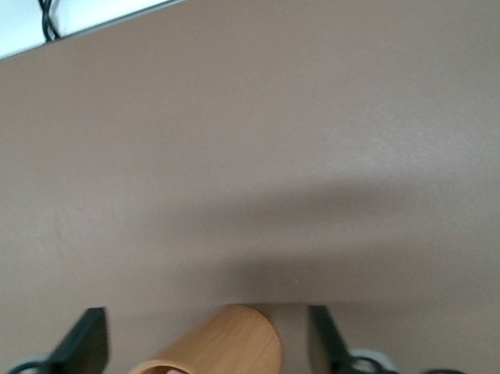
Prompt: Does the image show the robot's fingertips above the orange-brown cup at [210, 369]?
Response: Yep.

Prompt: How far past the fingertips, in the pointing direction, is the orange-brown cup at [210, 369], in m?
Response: The forward offset of the orange-brown cup at [210, 369] from the gripper's fingertips along the tool axis is 0.076 metres.

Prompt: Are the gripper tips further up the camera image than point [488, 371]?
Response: Yep.

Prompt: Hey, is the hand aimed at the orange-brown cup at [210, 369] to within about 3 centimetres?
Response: Nope

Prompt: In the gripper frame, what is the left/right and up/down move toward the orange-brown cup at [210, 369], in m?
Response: The alignment correction needed for the orange-brown cup at [210, 369] in the gripper frame is 0.003 metres left and 0.072 metres down.

